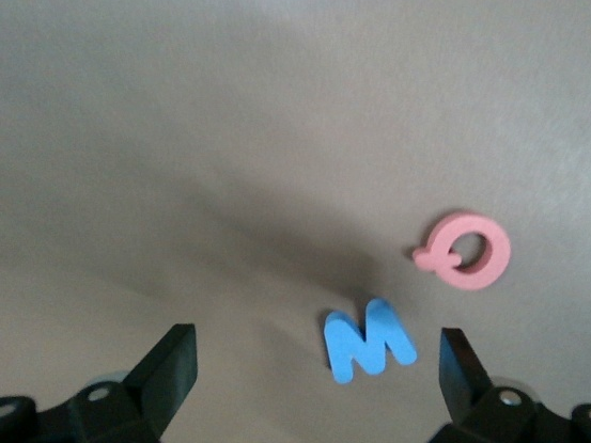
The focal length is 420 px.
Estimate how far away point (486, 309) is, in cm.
18.4
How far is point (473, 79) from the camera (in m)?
0.16
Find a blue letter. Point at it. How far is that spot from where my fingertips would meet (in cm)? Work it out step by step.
Where the fingertips would meet: at (319, 347), depth: about 16.4 cm
Blue letter: at (345, 342), depth: about 18.2 cm
Ahead = object depth - fingertip depth = 18.2 - 16.4 = 1.8 cm
Right of the fingertips: about 1.0 cm
Down from the fingertips: about 0.4 cm
Total distance = sqrt(ahead^2 + right^2 + down^2) = sqrt(1.8^2 + 1.0^2 + 0.4^2) = 2.1 cm
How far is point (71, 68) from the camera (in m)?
0.16
